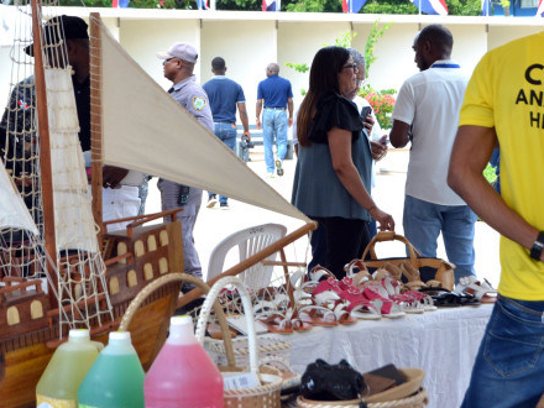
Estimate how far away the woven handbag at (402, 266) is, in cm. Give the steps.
Opposite edges: (366, 246), (454, 279)
True size ≈ 39.4 cm
Apparent size = √((454 - 366)² + (279 - 246)²) = 94 px
Focal length ≈ 980 px
Depth = focal length · true size / apparent size = 980 · 39.4 / 94 = 410.8 cm
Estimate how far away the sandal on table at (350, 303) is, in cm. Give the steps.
Opposite edges: (320, 280), (381, 318)
True size ≈ 26.3 cm
Apparent size = √((381 - 320)² + (318 - 280)²) = 72 px
Depth = focal length · true size / apparent size = 980 · 26.3 / 72 = 358.0 cm
